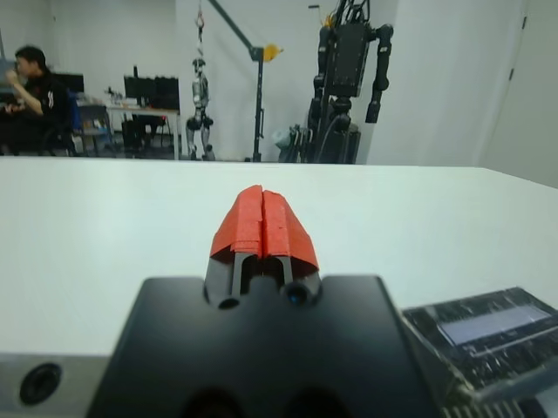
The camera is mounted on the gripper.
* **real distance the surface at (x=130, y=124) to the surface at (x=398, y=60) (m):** 3.05
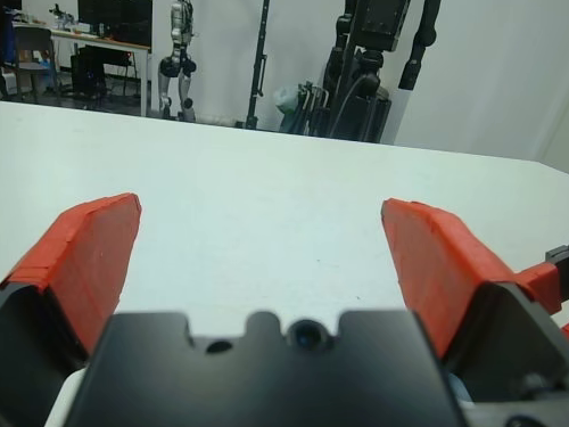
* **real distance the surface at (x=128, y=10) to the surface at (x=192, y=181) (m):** 3.28
